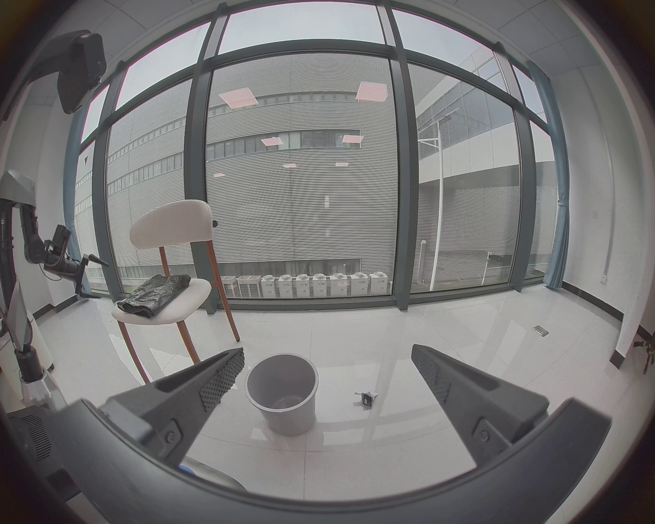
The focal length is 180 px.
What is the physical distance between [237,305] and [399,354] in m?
1.137

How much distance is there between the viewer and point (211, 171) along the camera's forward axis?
1.042m

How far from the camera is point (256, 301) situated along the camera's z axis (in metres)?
1.269

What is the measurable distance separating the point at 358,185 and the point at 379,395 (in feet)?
3.837

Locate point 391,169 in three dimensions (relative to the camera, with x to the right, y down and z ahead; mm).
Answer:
(452, -647, 1085)

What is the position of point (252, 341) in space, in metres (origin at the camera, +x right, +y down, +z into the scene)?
(-0.417, 0.440, 0.915)

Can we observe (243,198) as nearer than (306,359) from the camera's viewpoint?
No

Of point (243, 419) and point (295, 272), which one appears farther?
point (295, 272)

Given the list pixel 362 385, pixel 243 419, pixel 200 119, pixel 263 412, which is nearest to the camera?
pixel 263 412

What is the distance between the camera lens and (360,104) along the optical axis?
3.108ft

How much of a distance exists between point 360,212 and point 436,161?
2.289 feet

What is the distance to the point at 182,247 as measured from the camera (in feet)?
3.805

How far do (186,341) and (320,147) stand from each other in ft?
4.076

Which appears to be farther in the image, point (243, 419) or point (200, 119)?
point (200, 119)

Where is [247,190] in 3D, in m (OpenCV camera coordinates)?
(-0.537, -0.501, 1.097)

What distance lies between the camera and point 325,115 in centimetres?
97.2

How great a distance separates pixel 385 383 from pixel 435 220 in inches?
44.10

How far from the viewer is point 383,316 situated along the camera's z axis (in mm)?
1141

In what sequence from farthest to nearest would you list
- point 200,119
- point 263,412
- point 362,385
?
point 200,119
point 362,385
point 263,412

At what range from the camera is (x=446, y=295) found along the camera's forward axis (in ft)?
4.119

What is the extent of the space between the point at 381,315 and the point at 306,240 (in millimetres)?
730

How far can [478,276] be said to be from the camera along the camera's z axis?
1299 mm

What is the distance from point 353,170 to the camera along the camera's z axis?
1.086 metres
